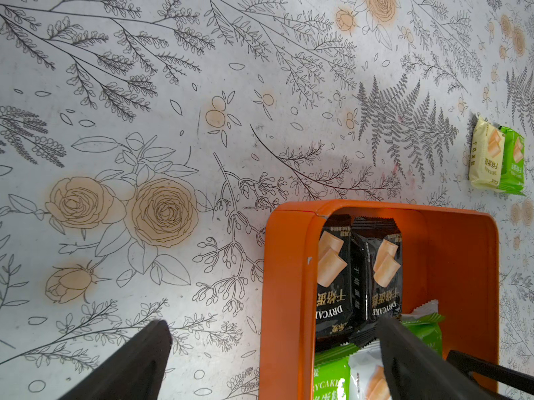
sideways offset the orange plastic storage box located at (458,263) vs gripper
Tell me briefly.
181 mm right or so.
How much does the wrist need to advance for the fingertips to be even with the orange plastic storage box located at (458,263)? Tell me briefly.
Still 102 mm.
